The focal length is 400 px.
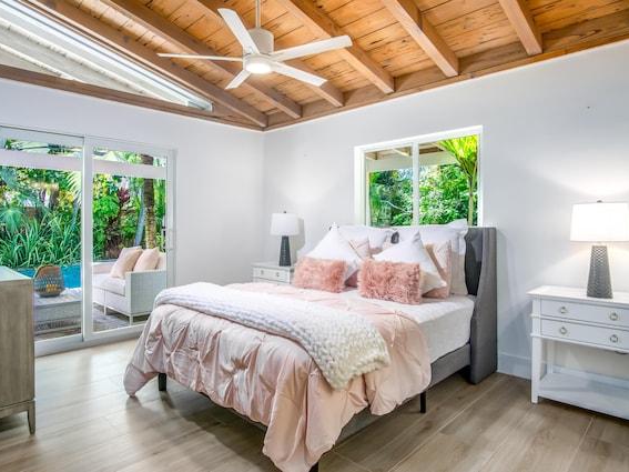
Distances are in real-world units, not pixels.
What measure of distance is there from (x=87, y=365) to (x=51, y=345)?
621mm

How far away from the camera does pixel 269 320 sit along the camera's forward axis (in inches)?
81.7

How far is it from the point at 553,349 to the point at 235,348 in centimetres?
247

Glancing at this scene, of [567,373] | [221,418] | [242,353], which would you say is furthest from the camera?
[567,373]

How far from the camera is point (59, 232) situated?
3.82 m

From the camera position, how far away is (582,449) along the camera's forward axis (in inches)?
86.1

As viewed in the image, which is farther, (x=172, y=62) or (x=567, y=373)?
(x=172, y=62)

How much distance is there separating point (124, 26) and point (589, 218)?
4.05 m

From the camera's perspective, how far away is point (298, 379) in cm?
178

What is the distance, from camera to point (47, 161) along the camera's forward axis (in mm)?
3721

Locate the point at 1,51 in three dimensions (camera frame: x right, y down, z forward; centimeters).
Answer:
(-278, -163, 354)

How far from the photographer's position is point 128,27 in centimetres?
363

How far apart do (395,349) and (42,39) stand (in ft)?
13.7

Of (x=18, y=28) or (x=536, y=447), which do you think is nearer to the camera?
(x=536, y=447)

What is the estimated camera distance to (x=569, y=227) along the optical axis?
3009 mm

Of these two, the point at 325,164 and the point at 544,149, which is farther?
the point at 325,164

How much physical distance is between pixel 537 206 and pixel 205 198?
3.52 metres

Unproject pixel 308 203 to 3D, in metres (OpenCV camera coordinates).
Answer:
(-0.07, -0.39, 4.90)

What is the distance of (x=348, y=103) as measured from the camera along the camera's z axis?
4.34m

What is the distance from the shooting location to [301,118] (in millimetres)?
4851

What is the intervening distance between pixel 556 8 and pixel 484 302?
2.14 m

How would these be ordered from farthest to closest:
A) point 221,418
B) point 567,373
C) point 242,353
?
1. point 567,373
2. point 221,418
3. point 242,353

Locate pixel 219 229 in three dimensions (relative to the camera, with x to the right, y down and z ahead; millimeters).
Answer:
(-1193, -82, 4995)
